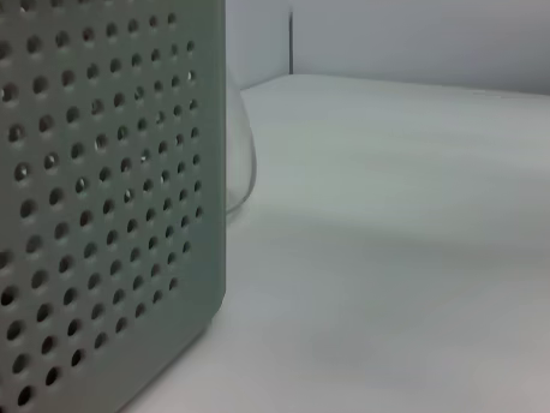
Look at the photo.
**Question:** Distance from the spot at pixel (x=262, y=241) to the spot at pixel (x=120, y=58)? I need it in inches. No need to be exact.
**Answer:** roughly 7 inches

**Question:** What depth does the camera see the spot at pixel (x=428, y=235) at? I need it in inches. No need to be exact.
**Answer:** roughly 15 inches

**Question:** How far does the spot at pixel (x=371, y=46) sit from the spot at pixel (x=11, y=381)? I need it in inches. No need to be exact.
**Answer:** roughly 25 inches

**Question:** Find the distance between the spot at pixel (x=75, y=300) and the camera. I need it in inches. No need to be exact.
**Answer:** roughly 8 inches

